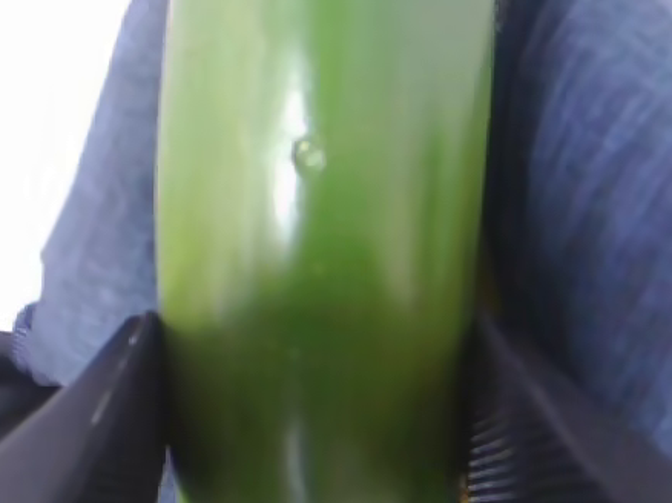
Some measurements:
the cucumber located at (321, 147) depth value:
9 centimetres
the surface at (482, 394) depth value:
11 centimetres
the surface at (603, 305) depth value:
11 centimetres
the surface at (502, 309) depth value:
13 centimetres
